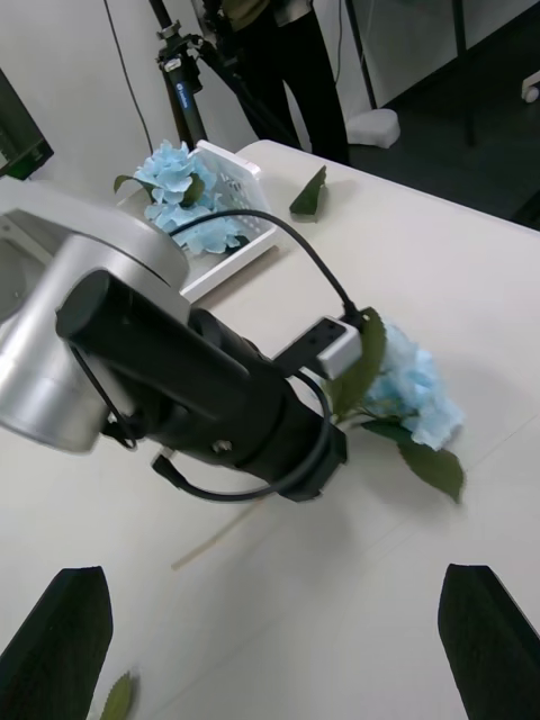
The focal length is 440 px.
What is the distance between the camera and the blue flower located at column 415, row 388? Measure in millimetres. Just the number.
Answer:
348
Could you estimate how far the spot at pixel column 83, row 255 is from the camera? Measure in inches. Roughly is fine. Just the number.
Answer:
9
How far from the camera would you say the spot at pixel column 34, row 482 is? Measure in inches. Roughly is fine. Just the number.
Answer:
23
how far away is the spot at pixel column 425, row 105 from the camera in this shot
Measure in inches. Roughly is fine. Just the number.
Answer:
91
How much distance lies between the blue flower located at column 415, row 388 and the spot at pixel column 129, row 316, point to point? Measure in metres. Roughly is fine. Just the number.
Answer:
0.24
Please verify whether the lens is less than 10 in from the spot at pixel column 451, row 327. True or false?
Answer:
False.
